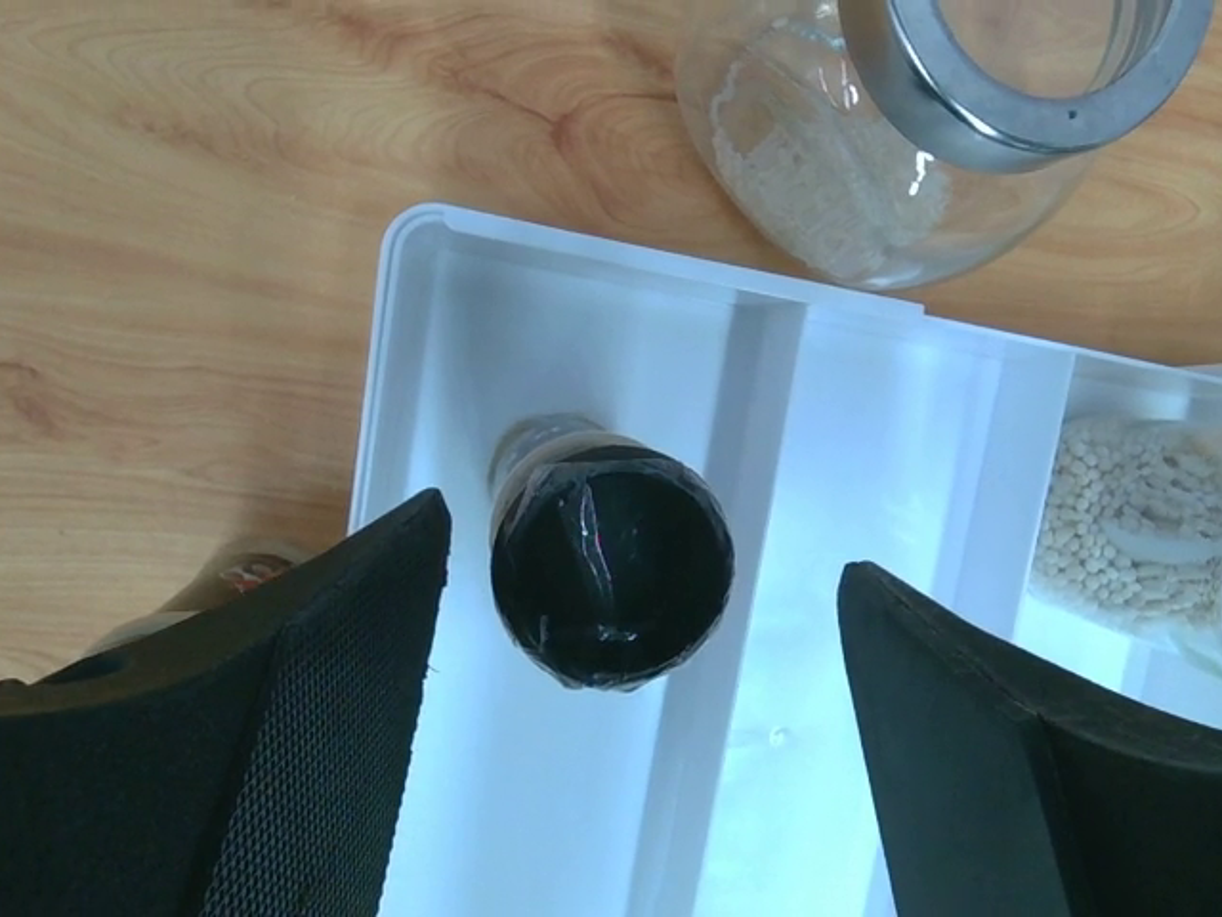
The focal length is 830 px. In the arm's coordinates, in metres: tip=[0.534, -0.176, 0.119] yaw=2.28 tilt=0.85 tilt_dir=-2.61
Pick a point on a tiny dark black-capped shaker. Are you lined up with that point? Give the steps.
Tiny dark black-capped shaker: at (611, 543)
Spot straight below the gripper: (642, 569)
Gap right in the image ≈ -0.008 m
Gap up in the image ≈ 0.007 m
Image right, in the arm's axes = (cos(yaw), sin(yaw)) = (cos(2.28), sin(2.28)) = (-0.651, 0.759)
Image up, in the arm's axes = (-sin(yaw), cos(yaw)) = (-0.759, -0.651)
Move = gap right · image right + gap up · image up = -0.008 · (-0.651, 0.759) + 0.007 · (-0.759, -0.651) = (0.000, -0.011) m
New position = tip + move = (0.534, -0.176) + (0.000, -0.011) = (0.534, -0.187) m
Distance to move = √(0.000² + (-0.011)²) = 0.011 m
Lined up (within 0.02 m)? 0.011 < 0.02, so yes
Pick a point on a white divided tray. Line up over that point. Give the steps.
White divided tray: at (663, 801)
Spot straight below the gripper: (642, 569)
Gap right in the image ≈ 0.027 m
Gap up in the image ≈ -0.089 m
Image right, in the arm's axes = (cos(yaw), sin(yaw)) = (cos(2.28), sin(2.28)) = (-0.651, 0.759)
Image up, in the arm's axes = (-sin(yaw), cos(yaw)) = (-0.759, -0.651)
Move = gap right · image right + gap up · image up = 0.027 · (-0.651, 0.759) + (-0.089) · (-0.759, -0.651) = (0.050, 0.078) m
New position = tip + move = (0.534, -0.176) + (0.050, 0.078) = (0.584, -0.098) m
Distance to move = √(0.050² + 0.078²) = 0.093 m
Lined up before the move (within 0.02 m)? 0.093 ≥ 0.02, so no
